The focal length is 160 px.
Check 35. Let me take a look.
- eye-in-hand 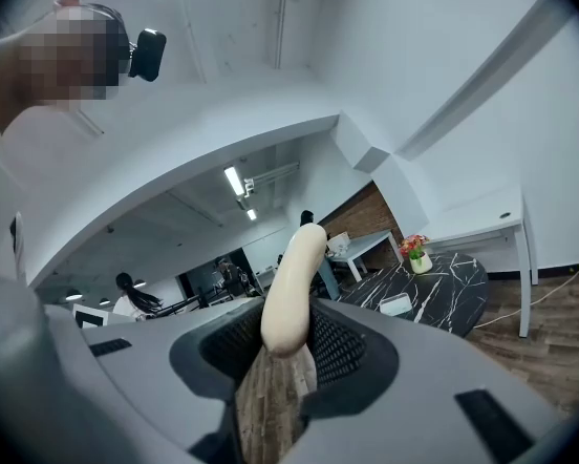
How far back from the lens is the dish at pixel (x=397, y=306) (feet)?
approx. 1.7 feet
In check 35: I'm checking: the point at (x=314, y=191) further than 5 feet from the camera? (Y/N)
Y
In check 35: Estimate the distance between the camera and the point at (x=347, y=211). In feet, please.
approx. 9.0 feet
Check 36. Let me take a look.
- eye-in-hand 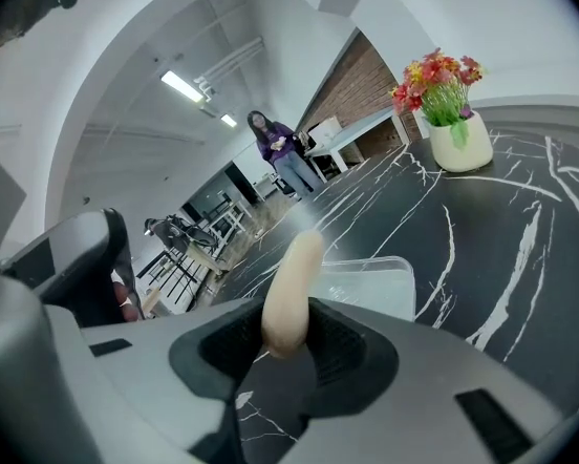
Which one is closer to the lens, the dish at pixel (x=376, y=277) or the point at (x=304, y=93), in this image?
the dish at pixel (x=376, y=277)
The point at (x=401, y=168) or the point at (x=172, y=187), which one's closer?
the point at (x=401, y=168)
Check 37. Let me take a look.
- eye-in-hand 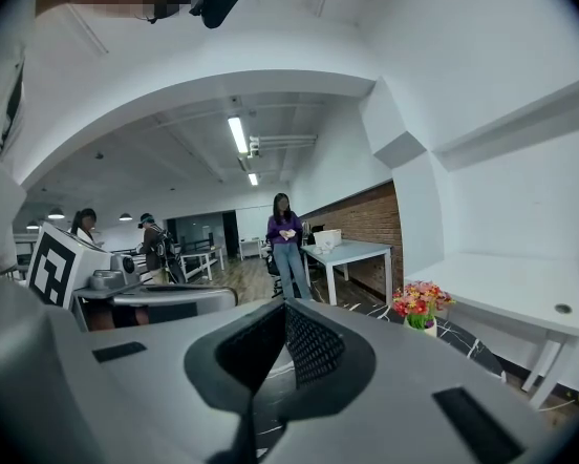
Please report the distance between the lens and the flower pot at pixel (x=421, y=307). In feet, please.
approx. 1.0 feet
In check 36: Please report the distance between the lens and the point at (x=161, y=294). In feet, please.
approx. 3.5 feet
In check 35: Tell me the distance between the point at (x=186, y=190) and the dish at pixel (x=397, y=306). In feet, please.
approx. 12.9 feet
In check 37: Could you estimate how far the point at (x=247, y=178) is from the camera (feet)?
approx. 16.9 feet
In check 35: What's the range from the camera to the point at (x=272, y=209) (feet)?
approx. 19.3 feet
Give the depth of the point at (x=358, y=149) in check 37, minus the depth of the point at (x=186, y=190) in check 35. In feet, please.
-4.8 feet
